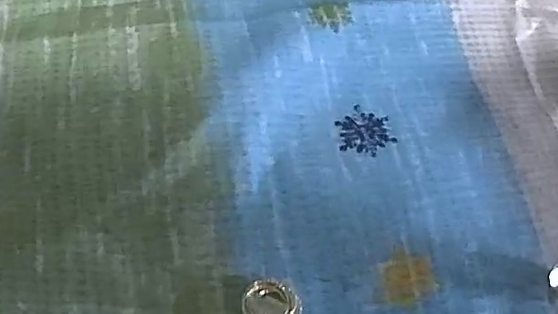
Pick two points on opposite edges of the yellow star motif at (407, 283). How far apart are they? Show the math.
Real size: about 2.0 cm
Edges: (396, 250), (415, 304)
Apparent size = sqrt((415 - 396)^2 + (304 - 250)^2) = 57 px
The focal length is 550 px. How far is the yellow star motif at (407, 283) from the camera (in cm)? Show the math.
Depth = focal length * real size / apparent size = 550 * 2.0 / 57 = 19.3 cm
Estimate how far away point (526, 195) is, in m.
0.20
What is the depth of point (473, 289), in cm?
18.2
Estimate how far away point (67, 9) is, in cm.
22.1
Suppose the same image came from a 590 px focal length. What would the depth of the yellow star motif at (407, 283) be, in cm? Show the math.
Depth = focal length * real size / apparent size = 590 * 2.0 / 57 = 20.7 cm
